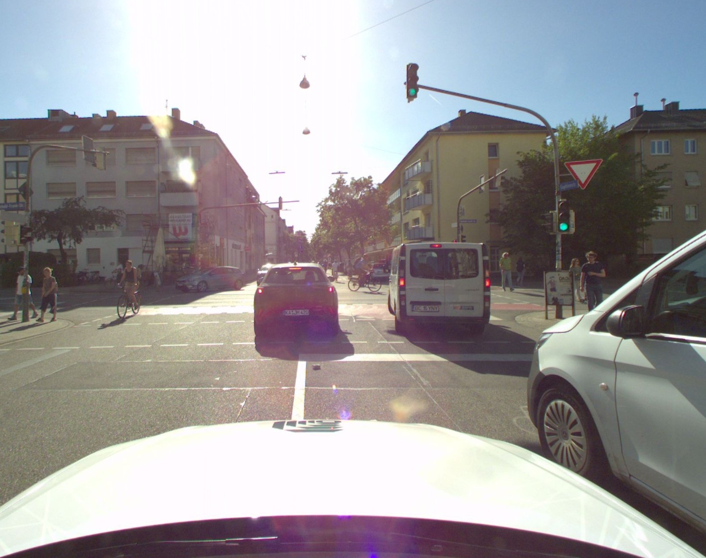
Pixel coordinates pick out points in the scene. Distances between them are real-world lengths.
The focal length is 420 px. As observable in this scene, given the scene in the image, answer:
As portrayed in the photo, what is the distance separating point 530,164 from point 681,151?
16692 millimetres

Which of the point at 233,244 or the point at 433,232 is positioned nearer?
the point at 433,232

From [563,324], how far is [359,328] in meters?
6.64

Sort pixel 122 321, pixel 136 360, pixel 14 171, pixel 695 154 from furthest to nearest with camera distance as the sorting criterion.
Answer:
pixel 695 154, pixel 14 171, pixel 122 321, pixel 136 360

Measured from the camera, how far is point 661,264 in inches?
101

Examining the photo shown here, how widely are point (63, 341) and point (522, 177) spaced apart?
36.2 metres

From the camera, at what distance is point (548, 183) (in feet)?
97.6

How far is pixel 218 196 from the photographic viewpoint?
3516 cm

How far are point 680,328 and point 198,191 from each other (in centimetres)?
3434

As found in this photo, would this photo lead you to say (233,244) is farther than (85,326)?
Yes

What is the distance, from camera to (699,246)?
7.78 ft

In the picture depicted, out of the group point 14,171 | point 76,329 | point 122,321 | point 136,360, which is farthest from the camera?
point 14,171

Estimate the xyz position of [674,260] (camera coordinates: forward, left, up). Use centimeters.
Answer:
(250, -171, 10)

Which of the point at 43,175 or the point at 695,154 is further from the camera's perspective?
the point at 695,154

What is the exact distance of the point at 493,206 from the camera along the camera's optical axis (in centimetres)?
3674

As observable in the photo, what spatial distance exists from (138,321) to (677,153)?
43814 millimetres

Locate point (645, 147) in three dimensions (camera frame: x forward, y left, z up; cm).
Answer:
(3786, -2394, 1088)

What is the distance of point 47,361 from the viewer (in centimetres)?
643

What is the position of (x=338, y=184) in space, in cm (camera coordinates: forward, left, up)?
(4436, 175, 997)

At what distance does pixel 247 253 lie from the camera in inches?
2111

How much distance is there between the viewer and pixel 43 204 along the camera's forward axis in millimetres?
32576

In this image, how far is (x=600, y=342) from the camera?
2884 millimetres

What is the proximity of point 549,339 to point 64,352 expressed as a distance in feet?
25.8
